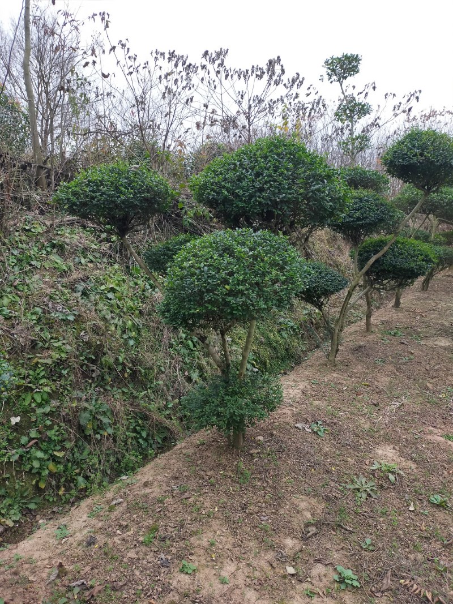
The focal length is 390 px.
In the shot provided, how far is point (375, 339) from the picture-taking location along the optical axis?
687 cm

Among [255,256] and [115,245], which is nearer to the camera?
[255,256]

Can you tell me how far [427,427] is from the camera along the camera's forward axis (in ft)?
13.8

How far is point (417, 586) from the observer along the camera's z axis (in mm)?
2441

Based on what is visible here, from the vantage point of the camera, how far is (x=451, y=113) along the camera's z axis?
14922 millimetres

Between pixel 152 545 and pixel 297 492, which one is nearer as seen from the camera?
pixel 152 545

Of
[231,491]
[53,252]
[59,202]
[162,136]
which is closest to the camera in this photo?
[231,491]

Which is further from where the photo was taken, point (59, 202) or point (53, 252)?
point (53, 252)

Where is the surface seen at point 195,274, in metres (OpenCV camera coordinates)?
(-0.23, -0.21, 2.92)

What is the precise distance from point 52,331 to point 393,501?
3698 mm

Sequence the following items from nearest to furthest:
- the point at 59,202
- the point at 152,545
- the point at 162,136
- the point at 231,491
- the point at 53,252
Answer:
1. the point at 152,545
2. the point at 231,491
3. the point at 59,202
4. the point at 53,252
5. the point at 162,136

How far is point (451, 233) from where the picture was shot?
40.4 feet

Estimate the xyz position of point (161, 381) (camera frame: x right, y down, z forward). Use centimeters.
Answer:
(-80, 98, 477)

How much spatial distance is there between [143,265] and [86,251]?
1.97 metres

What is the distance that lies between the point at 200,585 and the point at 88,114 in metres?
7.70

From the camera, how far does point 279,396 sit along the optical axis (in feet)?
11.6

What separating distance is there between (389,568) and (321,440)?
1.39 metres

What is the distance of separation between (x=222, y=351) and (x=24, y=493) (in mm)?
2907

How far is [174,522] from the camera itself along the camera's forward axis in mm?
2898

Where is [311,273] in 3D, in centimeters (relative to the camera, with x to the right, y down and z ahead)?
(116, -39, 533)

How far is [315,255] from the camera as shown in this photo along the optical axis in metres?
9.52

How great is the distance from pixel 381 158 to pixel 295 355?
11.1 ft

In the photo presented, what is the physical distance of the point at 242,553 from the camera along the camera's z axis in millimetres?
2662
